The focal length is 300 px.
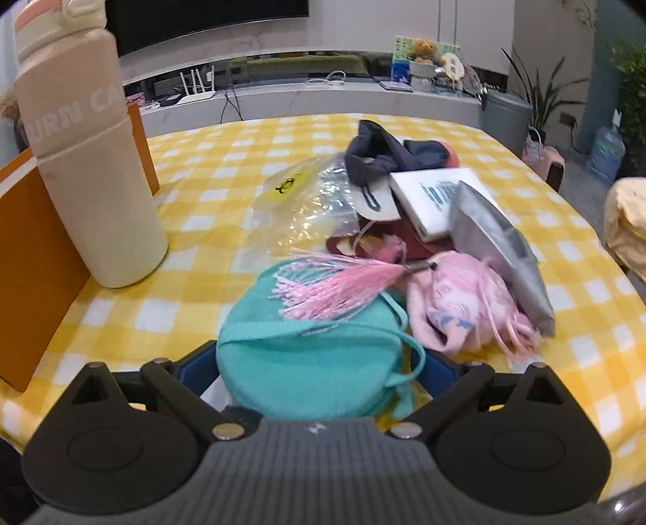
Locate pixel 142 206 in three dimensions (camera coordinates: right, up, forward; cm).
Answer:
(-13.5, 5.1, 19.9)

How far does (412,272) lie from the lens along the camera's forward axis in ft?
0.56

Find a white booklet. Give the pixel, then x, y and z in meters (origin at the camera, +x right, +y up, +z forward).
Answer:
(436, 198), at (0.101, 0.064, 0.241)

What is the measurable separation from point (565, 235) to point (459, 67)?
1495mm

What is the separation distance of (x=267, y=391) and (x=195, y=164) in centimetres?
36.7

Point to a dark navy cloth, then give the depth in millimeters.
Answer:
(388, 158), 276 millimeters

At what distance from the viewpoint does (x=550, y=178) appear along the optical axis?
3.123 feet

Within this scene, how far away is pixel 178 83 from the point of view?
134.5 centimetres

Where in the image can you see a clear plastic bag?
(307, 202)

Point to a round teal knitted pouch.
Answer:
(307,364)

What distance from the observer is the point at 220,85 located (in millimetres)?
1362

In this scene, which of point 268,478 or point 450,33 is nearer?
point 268,478

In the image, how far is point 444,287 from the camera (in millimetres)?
161

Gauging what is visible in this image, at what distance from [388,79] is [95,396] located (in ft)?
5.80

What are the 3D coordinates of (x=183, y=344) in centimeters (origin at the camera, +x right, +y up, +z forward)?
(-8.8, -4.6, 17.9)

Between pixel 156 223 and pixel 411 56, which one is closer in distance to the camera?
pixel 156 223

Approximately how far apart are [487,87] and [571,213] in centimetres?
149.9

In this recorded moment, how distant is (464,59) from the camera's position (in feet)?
4.02

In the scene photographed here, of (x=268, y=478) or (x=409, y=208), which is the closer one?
(x=268, y=478)

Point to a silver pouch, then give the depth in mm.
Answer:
[501,250], 169 mm

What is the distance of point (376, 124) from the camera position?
28.4cm

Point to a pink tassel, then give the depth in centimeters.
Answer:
(339, 283), 14.0 centimeters

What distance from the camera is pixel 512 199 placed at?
29.9 centimetres
